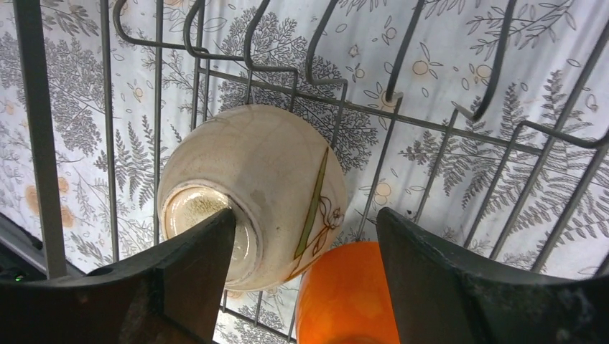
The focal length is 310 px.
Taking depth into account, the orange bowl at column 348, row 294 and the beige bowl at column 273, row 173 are three inches apart.
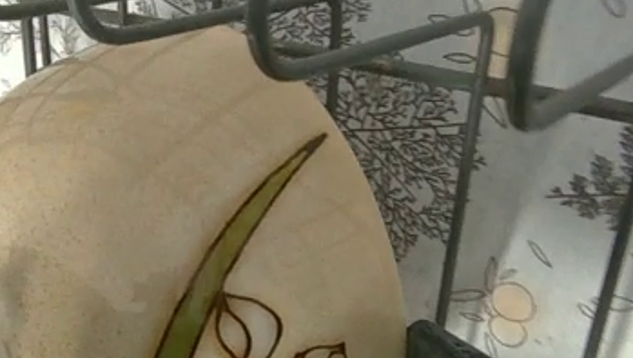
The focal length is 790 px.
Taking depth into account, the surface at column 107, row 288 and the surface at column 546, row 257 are four inches apart.
